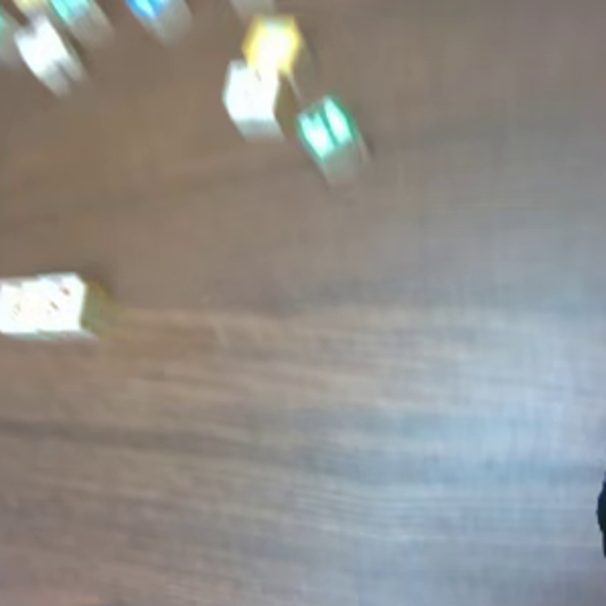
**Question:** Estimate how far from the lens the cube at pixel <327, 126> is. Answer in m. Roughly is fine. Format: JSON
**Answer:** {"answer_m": 0.38}

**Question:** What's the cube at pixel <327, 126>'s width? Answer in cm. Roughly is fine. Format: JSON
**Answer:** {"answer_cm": 3}

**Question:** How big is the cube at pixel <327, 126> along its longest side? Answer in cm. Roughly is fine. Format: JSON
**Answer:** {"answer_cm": 5}

